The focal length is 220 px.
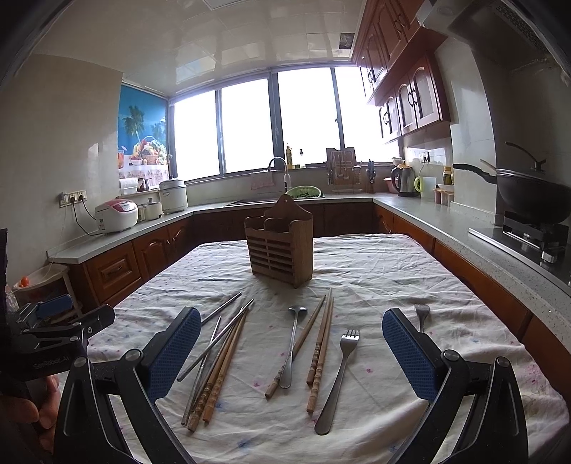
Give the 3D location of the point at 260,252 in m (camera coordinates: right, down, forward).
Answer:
(-0.068, 0.018, 0.497)

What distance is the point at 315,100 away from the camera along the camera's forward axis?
196.8 centimetres

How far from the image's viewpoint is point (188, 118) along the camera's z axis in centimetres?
216.1

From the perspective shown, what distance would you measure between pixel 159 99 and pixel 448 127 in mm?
2863

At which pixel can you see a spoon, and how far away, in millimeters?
(293, 344), 286 millimeters

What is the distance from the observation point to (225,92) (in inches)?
80.29

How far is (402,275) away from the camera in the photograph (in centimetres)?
44.1

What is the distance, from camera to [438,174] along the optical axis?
1325 millimetres

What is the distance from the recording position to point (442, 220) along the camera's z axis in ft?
2.261

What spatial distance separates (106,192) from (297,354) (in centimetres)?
186.0

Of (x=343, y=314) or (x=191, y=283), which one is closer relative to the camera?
(x=343, y=314)

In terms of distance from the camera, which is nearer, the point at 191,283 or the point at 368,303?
the point at 368,303

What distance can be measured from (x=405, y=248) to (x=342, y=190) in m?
1.368

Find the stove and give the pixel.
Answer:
(529, 232)

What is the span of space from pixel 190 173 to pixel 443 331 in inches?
108.26

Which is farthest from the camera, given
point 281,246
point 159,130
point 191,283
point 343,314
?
point 159,130

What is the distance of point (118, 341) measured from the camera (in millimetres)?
272

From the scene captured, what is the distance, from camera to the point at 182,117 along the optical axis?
2.157 meters

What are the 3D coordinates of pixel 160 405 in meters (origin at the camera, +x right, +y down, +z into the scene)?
(-0.152, 0.188, 0.172)

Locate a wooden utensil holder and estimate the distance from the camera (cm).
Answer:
(280, 246), 44.6 cm
